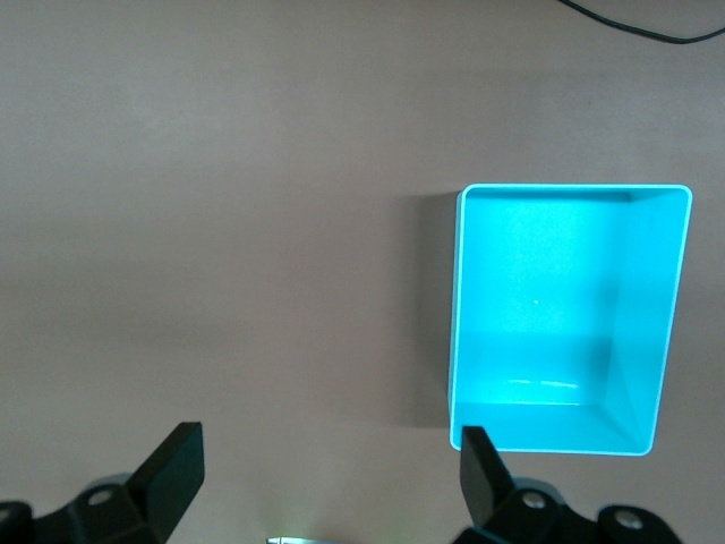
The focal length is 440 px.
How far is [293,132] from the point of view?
20.68 inches

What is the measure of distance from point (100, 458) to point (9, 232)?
0.342m

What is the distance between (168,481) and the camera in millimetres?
123

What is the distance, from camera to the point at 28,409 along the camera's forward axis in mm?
629

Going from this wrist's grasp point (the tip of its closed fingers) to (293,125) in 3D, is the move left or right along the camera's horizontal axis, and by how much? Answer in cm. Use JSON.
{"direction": "left", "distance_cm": 7.5}

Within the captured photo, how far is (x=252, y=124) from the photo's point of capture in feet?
1.726

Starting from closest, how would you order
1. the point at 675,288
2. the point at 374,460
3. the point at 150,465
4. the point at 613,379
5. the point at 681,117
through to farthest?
the point at 150,465 → the point at 675,288 → the point at 681,117 → the point at 613,379 → the point at 374,460

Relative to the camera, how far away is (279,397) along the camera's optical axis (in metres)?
0.600

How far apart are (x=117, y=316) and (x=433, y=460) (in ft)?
1.563

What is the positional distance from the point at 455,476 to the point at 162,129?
0.600 m

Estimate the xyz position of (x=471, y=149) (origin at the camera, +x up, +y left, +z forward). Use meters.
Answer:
(0.148, -0.126, 0.518)

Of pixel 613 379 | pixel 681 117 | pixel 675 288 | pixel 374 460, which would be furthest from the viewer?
pixel 374 460

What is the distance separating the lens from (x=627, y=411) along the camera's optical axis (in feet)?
1.724

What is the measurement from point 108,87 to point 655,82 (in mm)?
642

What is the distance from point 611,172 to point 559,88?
117 mm

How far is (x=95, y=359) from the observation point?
606 mm

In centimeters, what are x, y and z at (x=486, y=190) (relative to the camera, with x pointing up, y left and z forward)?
(9.9, -14.5, 52.4)

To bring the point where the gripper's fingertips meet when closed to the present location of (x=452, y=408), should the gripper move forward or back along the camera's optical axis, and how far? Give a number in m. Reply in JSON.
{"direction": "forward", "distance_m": 0.353}

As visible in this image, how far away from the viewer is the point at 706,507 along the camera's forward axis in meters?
0.597

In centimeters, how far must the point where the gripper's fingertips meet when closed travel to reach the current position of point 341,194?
40.6

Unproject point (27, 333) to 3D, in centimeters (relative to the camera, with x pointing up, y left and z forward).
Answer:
(-8.3, 47.0, 60.4)

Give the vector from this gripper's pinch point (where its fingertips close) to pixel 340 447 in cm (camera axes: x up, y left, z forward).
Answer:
(-18.3, 2.4, 44.8)

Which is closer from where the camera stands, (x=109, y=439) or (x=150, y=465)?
(x=150, y=465)

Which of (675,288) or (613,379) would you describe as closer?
(675,288)

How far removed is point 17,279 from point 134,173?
22.7 centimetres

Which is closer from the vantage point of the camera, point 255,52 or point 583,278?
point 255,52

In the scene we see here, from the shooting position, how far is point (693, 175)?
0.511 metres
